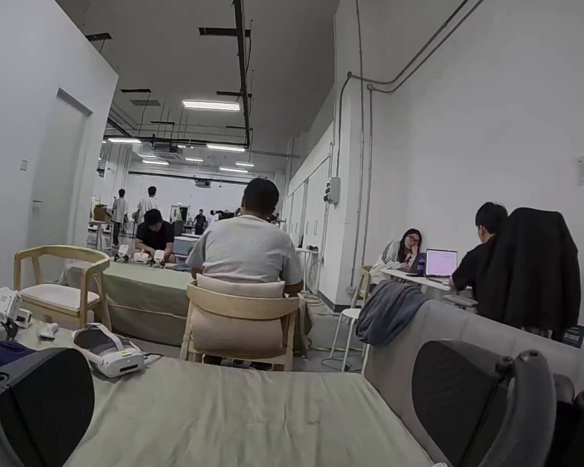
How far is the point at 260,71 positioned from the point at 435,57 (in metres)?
5.438

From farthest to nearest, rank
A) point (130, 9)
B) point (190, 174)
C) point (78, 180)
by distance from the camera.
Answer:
point (190, 174) > point (130, 9) > point (78, 180)

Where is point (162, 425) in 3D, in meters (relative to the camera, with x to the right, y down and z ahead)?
(-0.305, 0.501, 0.566)

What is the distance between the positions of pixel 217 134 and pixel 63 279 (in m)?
6.854

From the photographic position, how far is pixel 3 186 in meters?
1.623

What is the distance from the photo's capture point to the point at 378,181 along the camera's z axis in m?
3.765

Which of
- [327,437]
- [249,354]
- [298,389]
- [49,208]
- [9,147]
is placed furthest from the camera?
[49,208]

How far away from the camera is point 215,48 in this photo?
573.5 cm

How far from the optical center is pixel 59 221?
8.749 ft

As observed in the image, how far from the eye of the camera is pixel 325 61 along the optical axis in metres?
6.175

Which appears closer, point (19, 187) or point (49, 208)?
point (19, 187)

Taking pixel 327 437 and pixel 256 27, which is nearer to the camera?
pixel 327 437

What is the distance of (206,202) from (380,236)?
16.281 feet

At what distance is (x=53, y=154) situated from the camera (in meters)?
2.327

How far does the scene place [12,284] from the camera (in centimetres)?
184.8

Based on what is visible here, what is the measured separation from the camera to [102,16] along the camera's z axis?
12.951 feet

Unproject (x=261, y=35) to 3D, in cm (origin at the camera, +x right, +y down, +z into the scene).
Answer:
(-55.2, -441.2, 527.9)

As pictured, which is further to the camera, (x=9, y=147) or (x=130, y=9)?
(x=130, y=9)

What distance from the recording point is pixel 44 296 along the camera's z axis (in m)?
1.206

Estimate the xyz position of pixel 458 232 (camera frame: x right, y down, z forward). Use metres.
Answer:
(1.533, 0.019, 2.350)

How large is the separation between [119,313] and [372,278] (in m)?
2.439

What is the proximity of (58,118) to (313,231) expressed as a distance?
179.74 inches

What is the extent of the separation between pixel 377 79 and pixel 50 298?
15.156ft
